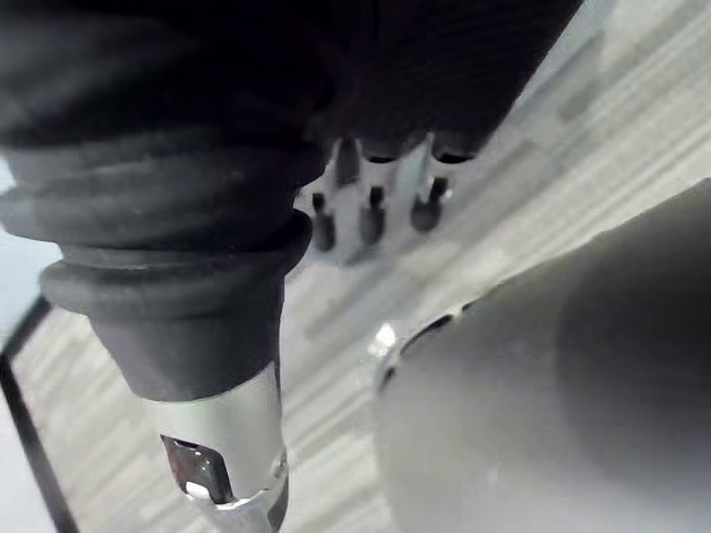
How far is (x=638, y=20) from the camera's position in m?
0.518

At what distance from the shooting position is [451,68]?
66 mm

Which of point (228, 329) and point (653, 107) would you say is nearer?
point (228, 329)

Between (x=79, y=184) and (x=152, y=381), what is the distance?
0.040 m

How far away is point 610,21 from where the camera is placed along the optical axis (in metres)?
0.533

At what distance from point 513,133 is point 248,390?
0.661m

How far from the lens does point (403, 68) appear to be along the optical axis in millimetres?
63

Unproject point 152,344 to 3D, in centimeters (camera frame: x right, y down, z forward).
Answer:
(-3.5, 1.2, 6.0)

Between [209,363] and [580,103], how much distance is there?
0.707 m

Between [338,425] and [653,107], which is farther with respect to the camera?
[338,425]

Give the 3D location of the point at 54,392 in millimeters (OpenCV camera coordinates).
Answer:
(-961, 371, 1098)

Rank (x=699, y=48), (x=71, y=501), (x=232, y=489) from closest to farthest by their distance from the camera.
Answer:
(x=232, y=489) < (x=699, y=48) < (x=71, y=501)

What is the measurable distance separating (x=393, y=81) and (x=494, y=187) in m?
0.600

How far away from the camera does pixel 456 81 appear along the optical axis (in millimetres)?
70

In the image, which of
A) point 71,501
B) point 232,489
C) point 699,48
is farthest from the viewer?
point 71,501

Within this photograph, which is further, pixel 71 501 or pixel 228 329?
pixel 71 501

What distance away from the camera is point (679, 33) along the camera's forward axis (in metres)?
0.497

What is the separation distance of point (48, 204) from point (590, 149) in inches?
27.33

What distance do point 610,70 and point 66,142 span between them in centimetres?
74.9

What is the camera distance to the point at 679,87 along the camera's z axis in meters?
0.502

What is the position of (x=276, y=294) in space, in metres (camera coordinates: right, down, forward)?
(-0.016, 0.003, 0.077)

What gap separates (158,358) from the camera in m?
0.063

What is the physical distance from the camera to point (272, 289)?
72 millimetres
